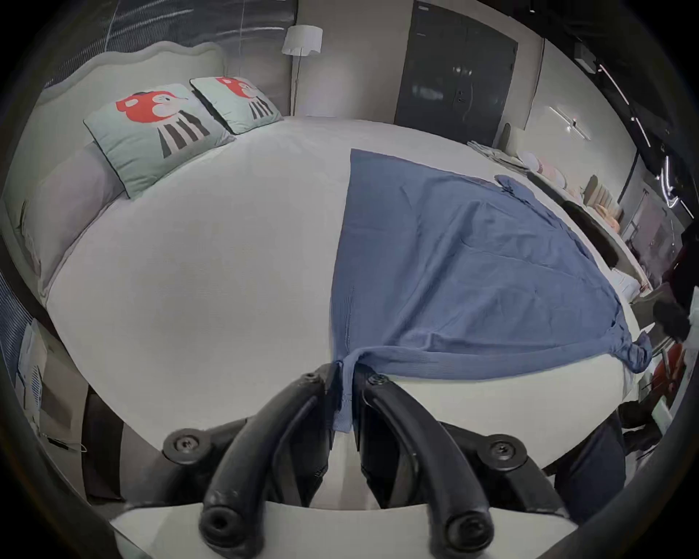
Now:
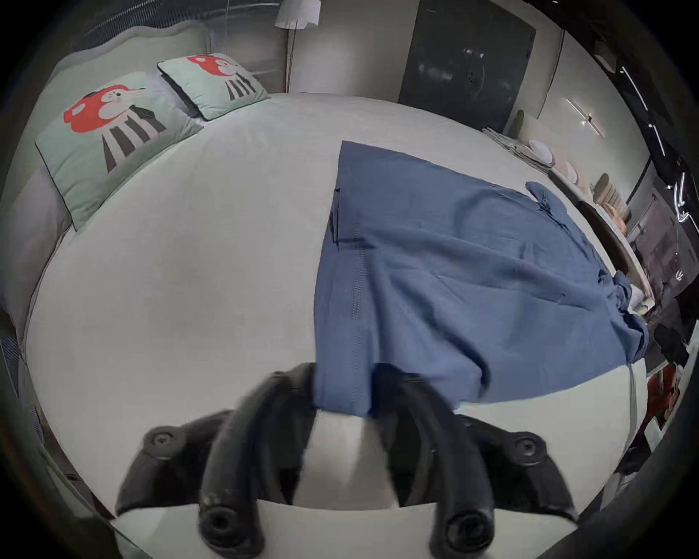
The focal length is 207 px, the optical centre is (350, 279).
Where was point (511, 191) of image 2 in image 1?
[476, 179]
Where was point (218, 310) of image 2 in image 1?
[292, 213]
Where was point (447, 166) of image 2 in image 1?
[427, 164]
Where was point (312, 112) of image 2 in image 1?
[325, 130]
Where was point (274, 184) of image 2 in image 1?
[313, 168]
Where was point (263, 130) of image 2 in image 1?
[291, 141]
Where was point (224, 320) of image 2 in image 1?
[296, 216]
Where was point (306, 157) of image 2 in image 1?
[329, 157]
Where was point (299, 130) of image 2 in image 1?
[319, 142]
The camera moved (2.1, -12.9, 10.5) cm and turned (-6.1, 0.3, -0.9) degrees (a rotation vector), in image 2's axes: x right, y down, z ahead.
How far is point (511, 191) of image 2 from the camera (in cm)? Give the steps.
Match in image 1: (476, 179)
Lens distortion: too large to triangulate
Depth by eye ≈ 30.1 cm
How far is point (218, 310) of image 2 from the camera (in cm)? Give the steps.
Match in image 1: (292, 213)
Lens distortion: too large to triangulate
Depth by eye ≈ 12.4 cm
